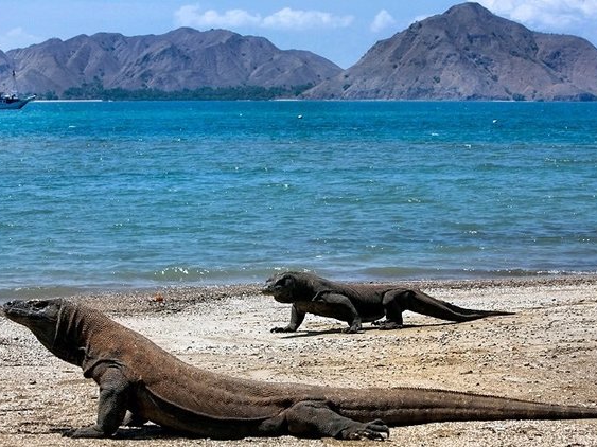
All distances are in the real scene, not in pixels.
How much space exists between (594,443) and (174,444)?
2.77 m

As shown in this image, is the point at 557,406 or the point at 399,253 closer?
the point at 557,406

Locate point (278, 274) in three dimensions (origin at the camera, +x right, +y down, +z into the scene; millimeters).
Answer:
(-237, 605, 25475)

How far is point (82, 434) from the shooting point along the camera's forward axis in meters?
14.7

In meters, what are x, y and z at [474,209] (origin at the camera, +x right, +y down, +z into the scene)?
(4.68, -0.38, 57.51)

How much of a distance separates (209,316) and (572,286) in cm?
747

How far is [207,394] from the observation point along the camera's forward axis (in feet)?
47.7

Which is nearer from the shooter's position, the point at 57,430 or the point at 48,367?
the point at 57,430

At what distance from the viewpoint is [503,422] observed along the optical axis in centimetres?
1496

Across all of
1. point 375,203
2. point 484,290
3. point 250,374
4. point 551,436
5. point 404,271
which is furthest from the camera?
point 375,203

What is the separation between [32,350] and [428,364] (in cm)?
525

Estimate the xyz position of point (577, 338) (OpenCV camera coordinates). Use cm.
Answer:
(273, 113, 2122)

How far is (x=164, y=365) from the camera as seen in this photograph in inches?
580

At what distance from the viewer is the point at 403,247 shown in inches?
1738

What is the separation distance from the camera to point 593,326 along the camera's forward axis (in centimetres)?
2258

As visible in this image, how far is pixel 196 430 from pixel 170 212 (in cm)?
4247

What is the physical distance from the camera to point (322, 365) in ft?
65.0

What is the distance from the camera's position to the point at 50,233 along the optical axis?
48.5 meters

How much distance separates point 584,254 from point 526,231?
6441 mm

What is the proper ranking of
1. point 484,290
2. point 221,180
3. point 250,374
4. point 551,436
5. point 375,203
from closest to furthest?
point 551,436 → point 250,374 → point 484,290 → point 375,203 → point 221,180

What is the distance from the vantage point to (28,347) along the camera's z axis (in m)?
23.1

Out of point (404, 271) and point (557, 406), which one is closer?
point (557, 406)

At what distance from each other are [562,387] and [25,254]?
85.2 ft
